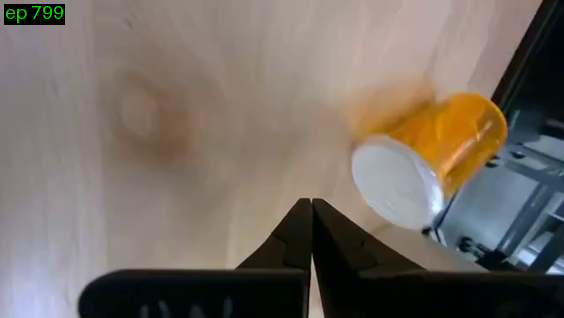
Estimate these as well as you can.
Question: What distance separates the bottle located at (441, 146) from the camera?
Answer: 12.9 cm

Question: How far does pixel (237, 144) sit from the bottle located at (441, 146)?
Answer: 9.1 cm

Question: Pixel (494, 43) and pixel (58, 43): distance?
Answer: 21.5 cm

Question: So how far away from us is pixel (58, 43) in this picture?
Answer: 6.6 cm

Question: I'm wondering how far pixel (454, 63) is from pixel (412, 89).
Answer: 3.5 cm

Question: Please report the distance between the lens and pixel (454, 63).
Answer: 15.9 cm

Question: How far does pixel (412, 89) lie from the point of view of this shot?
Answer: 14.8 cm

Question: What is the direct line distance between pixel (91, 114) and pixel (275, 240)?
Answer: 6.0 cm

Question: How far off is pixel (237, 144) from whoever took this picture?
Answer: 10.6 cm

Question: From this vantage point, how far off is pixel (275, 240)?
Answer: 7.1 cm

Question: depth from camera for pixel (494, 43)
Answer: 17.3 cm

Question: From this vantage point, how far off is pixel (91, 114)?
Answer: 7.7 cm

